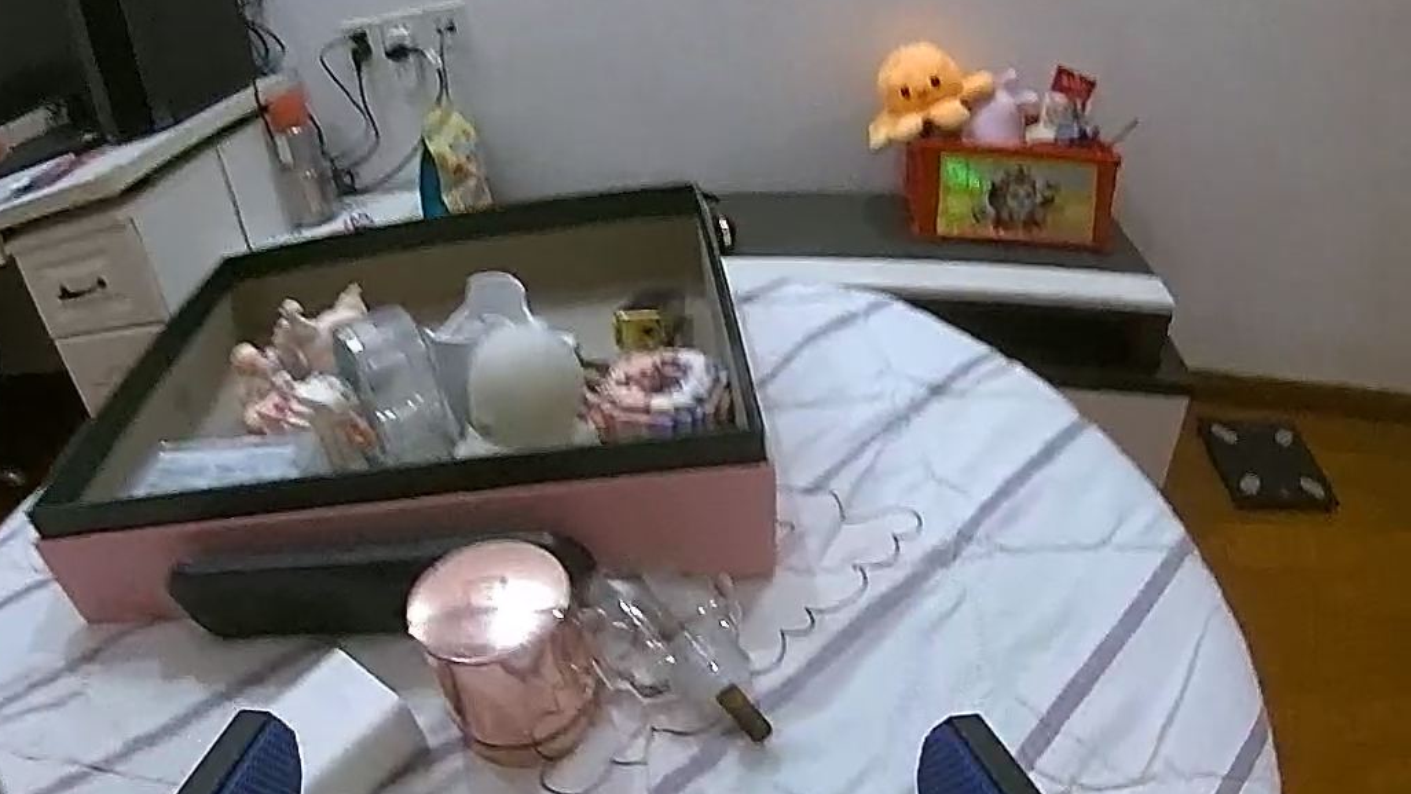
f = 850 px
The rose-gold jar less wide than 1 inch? no
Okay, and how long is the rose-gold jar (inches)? 2.6 inches
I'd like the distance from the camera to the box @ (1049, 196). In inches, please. 42.3 inches
